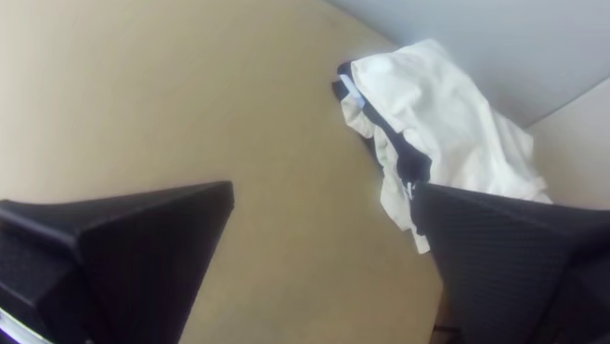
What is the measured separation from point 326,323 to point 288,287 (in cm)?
6.6

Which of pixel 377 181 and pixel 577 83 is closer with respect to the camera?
pixel 377 181

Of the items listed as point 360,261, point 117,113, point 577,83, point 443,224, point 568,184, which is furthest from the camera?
point 568,184

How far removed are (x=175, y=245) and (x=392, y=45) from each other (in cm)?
55.1

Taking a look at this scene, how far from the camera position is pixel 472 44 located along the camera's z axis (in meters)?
0.580

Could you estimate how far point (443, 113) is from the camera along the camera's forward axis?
0.320 metres

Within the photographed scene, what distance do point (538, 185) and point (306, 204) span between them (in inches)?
10.86

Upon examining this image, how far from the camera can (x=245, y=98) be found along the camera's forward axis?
1.316 ft

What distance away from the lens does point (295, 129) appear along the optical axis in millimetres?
415

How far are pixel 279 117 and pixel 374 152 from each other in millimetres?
143

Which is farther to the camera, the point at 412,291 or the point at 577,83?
the point at 577,83

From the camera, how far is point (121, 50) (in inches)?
13.73

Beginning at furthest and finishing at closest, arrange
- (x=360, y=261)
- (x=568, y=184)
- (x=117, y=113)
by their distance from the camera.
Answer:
(x=568, y=184) > (x=360, y=261) > (x=117, y=113)

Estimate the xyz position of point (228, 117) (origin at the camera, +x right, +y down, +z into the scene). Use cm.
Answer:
(-9.5, -6.5, 38.5)

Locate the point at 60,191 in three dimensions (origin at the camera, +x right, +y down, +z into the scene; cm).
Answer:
(-27.6, 3.8, 28.5)

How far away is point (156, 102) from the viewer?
0.354 metres

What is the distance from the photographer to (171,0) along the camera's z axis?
0.393 m

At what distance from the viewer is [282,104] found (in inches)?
16.46

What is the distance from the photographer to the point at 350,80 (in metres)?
0.383

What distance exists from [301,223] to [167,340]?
0.312 metres

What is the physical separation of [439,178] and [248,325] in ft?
0.865

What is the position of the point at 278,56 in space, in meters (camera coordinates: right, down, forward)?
(-0.040, -0.164, 0.435)

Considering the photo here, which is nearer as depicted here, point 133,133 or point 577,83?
point 133,133
